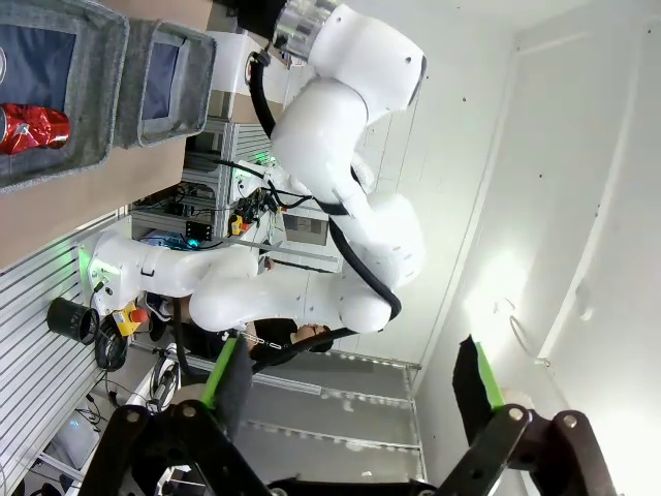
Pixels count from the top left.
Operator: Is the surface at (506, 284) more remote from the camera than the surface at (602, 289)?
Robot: Yes
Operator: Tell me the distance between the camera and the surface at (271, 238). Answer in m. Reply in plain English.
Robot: It's about 2.92 meters away.
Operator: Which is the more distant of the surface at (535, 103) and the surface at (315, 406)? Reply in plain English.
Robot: It would be the surface at (315, 406).
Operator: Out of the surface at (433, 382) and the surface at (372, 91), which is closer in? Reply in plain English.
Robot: The surface at (372, 91) is the nearer one.
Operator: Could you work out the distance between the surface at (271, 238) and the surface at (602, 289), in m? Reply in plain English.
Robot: They're about 2.35 meters apart.
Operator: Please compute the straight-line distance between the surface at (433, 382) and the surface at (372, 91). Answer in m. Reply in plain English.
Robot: Best guess: 3.93 meters.
